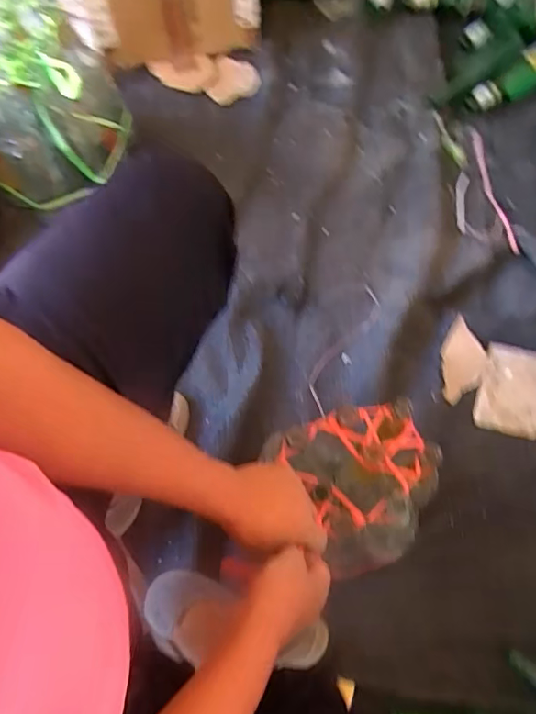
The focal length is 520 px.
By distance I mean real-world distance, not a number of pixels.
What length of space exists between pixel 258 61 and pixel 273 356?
677mm

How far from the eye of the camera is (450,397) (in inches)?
33.77

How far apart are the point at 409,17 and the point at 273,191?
545 mm

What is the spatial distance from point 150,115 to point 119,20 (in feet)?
0.522

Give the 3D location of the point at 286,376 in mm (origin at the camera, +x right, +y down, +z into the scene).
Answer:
(37, 45, 873)

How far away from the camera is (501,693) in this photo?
2.173ft

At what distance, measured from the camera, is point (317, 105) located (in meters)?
1.106

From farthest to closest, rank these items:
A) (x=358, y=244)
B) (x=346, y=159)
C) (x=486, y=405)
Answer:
(x=346, y=159) → (x=358, y=244) → (x=486, y=405)

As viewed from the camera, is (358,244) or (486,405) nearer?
(486,405)

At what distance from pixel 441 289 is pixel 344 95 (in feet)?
1.608

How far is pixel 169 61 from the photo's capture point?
1.165 m

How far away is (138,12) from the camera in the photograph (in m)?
1.096

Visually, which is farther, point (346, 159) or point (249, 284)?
point (346, 159)

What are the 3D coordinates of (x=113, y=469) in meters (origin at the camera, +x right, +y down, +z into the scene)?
(-0.123, 0.097, 0.419)

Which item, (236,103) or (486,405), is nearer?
(486,405)

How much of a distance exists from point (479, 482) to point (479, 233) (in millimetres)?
483

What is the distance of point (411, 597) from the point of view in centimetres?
73.8

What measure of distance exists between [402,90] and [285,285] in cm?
54.5

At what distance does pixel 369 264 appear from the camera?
975 millimetres

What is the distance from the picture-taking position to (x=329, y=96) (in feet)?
3.654

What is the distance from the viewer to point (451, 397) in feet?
2.818

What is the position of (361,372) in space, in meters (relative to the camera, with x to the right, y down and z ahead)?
(0.170, 0.039, 0.914)

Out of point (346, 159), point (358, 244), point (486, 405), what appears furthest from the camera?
point (346, 159)
